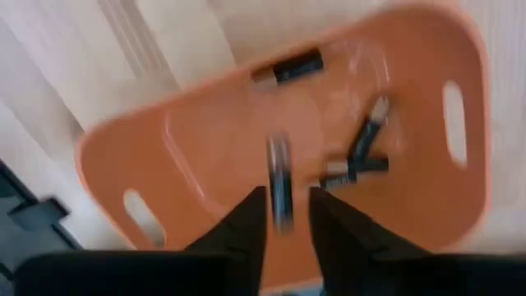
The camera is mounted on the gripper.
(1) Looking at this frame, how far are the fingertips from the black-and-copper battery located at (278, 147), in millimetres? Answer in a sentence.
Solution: It measures 107 mm.
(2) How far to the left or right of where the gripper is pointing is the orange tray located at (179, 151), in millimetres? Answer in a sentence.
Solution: My estimate is 81 mm to the left.
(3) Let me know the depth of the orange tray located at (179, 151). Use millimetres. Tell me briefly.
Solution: Around 221 mm.
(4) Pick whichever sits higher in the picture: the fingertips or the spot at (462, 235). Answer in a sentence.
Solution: The fingertips are higher in the picture.
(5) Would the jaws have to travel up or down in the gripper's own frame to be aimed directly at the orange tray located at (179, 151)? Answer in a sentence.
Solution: The gripper should go down.
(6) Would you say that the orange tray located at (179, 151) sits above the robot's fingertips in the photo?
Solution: Yes.
